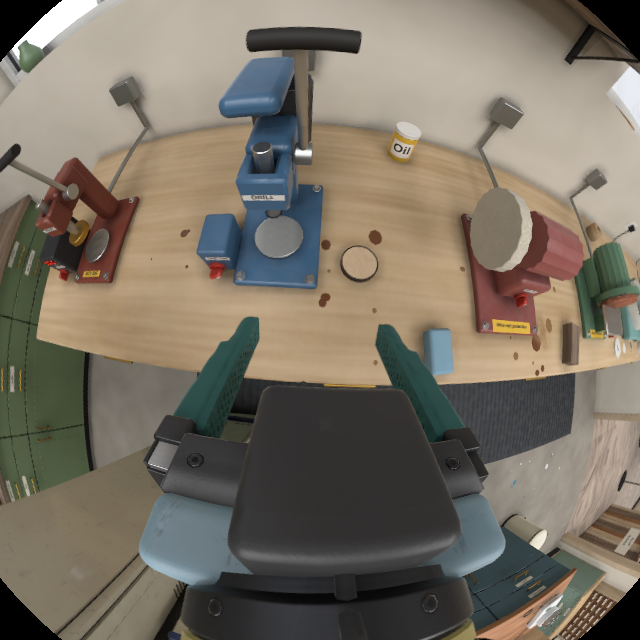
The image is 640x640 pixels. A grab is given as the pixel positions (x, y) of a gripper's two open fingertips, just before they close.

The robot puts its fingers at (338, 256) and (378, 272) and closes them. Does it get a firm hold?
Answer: Yes

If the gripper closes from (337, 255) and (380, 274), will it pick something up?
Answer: Yes

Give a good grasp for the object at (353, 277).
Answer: [[336, 253], [380, 275]]

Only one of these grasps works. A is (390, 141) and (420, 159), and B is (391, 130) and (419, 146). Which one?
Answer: B

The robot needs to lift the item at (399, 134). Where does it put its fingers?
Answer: [[389, 131], [420, 145]]

